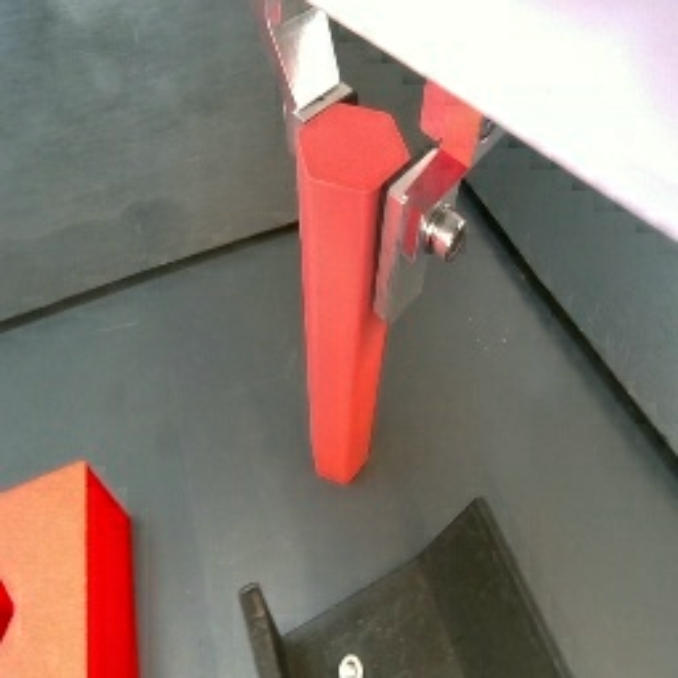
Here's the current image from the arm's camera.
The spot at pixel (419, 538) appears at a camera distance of 213mm.
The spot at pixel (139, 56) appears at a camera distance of 283mm.
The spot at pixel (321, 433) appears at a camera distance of 205mm.
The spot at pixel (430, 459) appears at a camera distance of 234mm.
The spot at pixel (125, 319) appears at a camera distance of 288mm.
